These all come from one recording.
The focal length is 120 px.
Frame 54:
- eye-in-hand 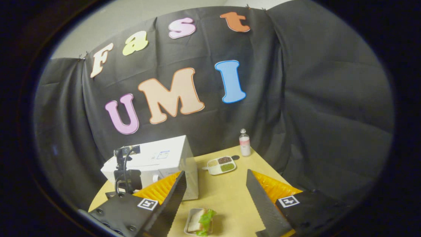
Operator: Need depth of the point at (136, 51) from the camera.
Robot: about 58.9 centimetres
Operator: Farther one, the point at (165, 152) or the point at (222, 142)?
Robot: the point at (222, 142)
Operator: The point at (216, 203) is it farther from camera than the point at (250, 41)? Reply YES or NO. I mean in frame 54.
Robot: NO
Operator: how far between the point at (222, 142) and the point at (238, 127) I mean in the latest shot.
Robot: about 16.2 centimetres
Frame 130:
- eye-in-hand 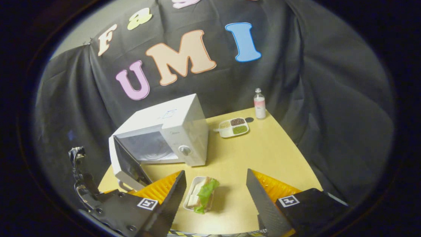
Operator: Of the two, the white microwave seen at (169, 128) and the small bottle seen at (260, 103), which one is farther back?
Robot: the small bottle
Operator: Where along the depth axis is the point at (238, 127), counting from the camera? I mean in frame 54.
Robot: about 78.9 centimetres
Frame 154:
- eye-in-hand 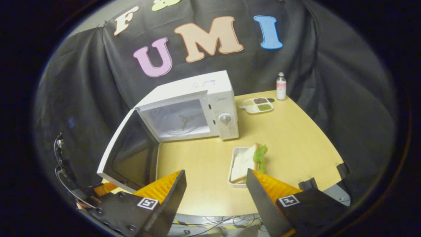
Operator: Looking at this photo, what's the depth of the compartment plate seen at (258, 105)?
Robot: about 64.8 centimetres
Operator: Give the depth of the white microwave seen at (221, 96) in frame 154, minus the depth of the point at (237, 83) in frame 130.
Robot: -30.1 centimetres
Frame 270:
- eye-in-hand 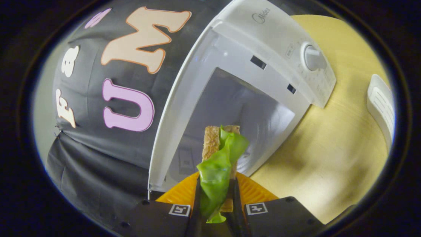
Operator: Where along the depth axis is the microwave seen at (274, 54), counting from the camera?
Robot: about 9.9 centimetres
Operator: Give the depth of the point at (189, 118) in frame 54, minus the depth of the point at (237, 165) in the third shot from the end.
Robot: 30.8 centimetres
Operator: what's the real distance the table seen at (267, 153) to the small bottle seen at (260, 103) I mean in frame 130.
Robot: about 29.5 centimetres
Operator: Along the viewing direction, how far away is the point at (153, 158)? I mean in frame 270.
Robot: about 17.3 centimetres
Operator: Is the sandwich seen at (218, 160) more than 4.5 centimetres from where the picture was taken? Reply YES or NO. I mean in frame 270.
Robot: YES
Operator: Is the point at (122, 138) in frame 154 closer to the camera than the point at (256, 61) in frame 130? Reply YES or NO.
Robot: YES
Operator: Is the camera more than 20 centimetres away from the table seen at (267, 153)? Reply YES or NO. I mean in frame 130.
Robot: YES
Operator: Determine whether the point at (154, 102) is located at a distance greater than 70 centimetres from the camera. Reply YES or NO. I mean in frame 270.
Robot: NO
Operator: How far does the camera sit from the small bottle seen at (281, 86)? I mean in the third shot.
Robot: about 58.9 centimetres
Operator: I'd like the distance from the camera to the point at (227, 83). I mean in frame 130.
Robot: about 68.7 centimetres
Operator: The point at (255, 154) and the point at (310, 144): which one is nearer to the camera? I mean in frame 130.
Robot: the point at (255, 154)
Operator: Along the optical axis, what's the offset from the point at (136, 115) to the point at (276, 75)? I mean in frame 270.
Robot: about -37.7 centimetres
